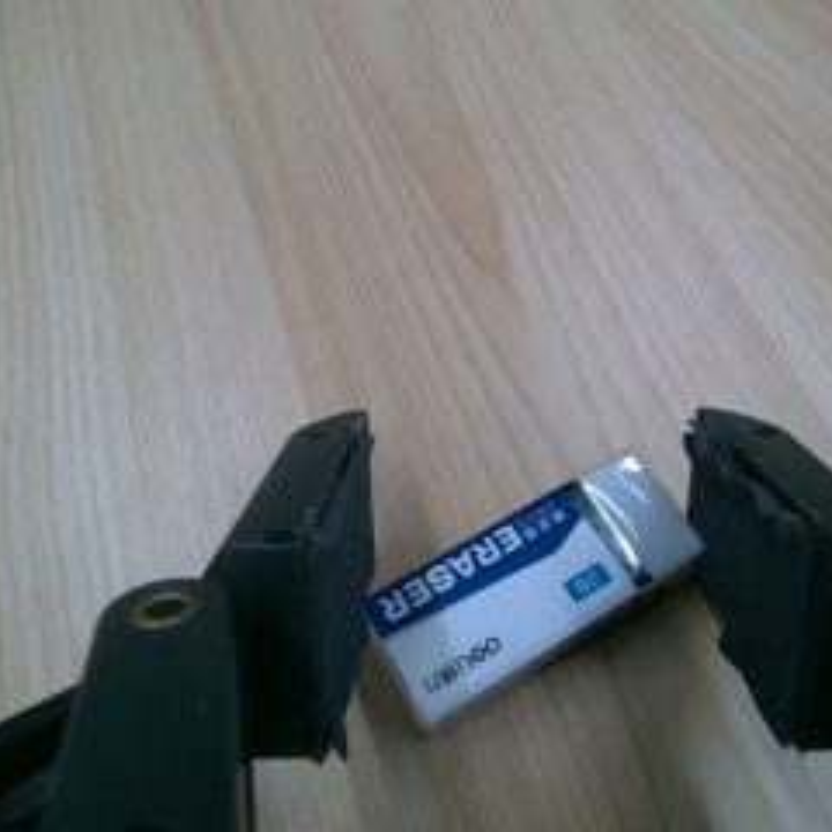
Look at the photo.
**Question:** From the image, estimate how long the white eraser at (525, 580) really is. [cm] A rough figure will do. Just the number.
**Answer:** 4

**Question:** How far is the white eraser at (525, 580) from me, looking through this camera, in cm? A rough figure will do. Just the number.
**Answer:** 10

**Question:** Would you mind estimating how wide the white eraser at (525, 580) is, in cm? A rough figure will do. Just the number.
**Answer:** 2

